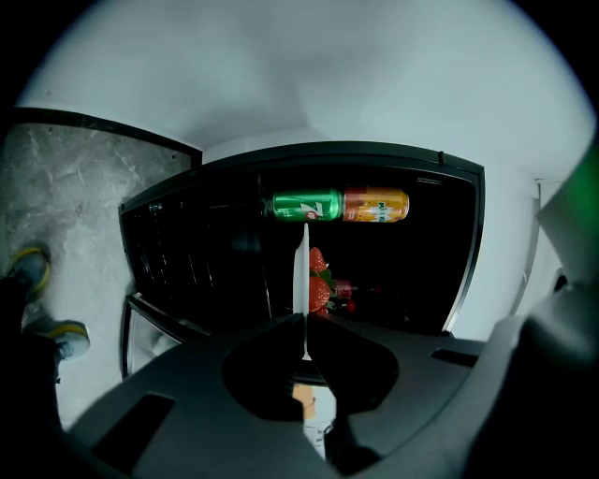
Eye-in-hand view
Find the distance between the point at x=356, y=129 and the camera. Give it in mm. Looks like 502 mm.
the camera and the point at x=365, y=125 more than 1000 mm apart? No
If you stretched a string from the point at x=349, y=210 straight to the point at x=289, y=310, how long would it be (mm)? Best guess: 233 mm.
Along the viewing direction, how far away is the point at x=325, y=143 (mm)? Close to 163 mm.
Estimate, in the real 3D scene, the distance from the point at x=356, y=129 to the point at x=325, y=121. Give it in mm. Best guess: 141 mm.
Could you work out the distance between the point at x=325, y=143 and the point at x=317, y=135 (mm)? Somewhere around 510 mm.
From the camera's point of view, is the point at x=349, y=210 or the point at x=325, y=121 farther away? I'd go with the point at x=325, y=121.
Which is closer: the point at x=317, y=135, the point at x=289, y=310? The closer one is the point at x=289, y=310.
